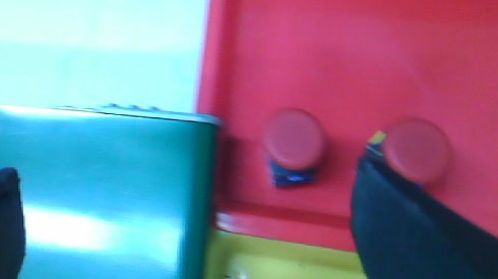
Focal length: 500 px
Give me the width of the red button at column 295, row 137, please.
Answer:
1.4 in or so.
How do the red tray at column 362, row 26 and the red button at column 295, row 137 compare, which is closer to the camera?
Answer:
The red button is the nearer one.
